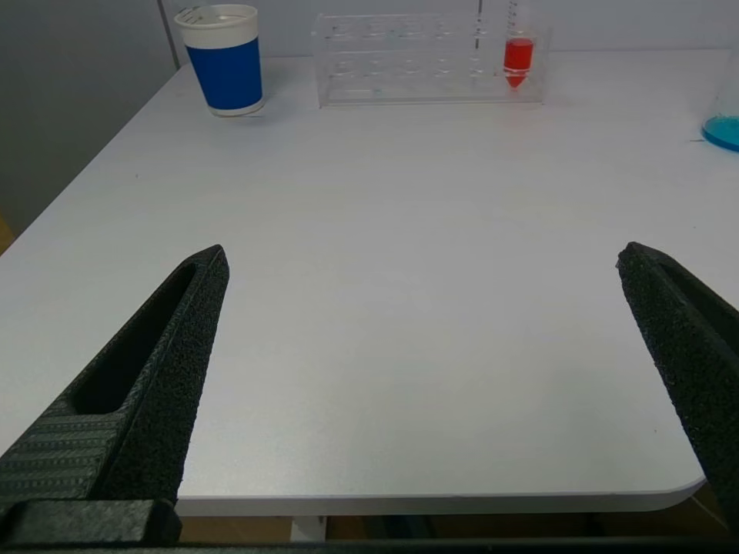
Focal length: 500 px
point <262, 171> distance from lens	43 cm
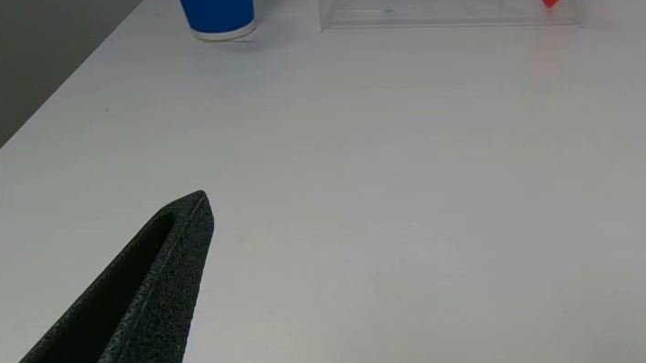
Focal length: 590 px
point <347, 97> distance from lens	44 cm
